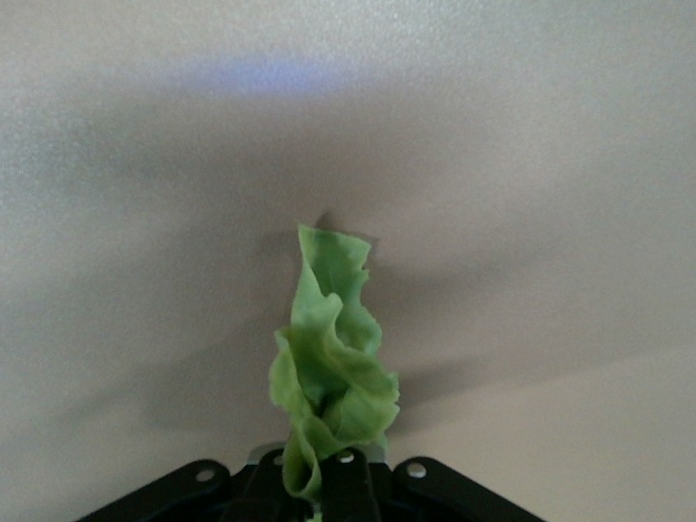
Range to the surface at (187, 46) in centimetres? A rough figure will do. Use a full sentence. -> The estimated depth of the surface at (187, 46) from the camera is 11 cm.
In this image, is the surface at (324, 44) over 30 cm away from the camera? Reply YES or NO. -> NO
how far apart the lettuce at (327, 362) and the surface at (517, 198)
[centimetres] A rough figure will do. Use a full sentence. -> The straight-line distance between the lettuce at (327, 362) and the surface at (517, 198) is 8 cm.
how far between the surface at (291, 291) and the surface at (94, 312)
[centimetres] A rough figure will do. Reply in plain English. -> Straight-line distance, the surface at (291, 291) to the surface at (94, 312): 6 cm.
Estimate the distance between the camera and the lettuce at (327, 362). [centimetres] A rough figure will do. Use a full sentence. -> The lettuce at (327, 362) sits 13 cm from the camera.
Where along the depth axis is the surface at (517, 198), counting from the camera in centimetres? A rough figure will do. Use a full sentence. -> By my estimate, the surface at (517, 198) is 13 cm from the camera.
